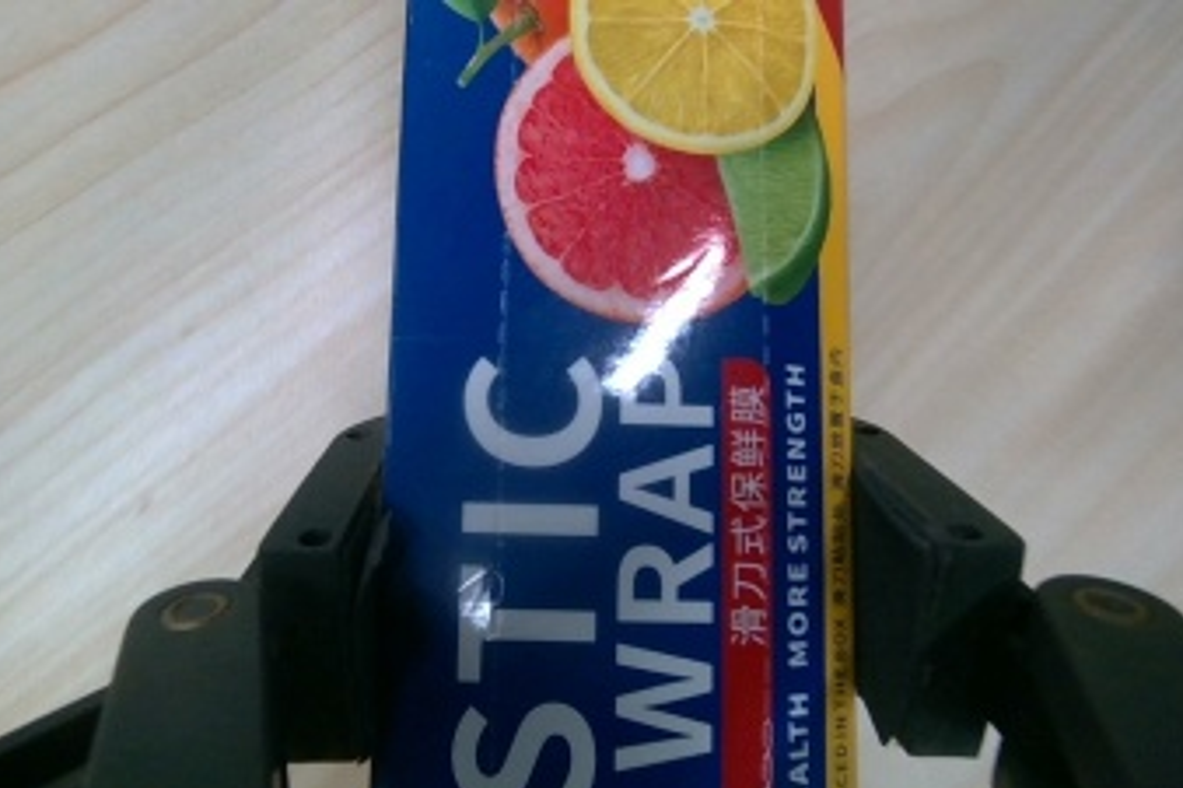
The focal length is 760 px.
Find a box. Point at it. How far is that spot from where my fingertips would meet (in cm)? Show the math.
Where the fingertips would meet: at (597, 471), depth ~ 11.4 cm
Box: at (617, 586), depth ~ 8.1 cm
Forward = object depth - fingertip depth = 8.1 - 11.4 = -3.3 cm
Right of the fingertips ~ 0.0 cm
Down from the fingertips ~ 1.0 cm
Total distance = sqrt(forward**2 + right**2 + down**2) = sqrt((-3.3)**2 + 0.0**2 + 1.0**2) = 3.4 cm
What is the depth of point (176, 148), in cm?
15.5
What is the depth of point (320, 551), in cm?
7.0
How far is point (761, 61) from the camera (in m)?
0.087
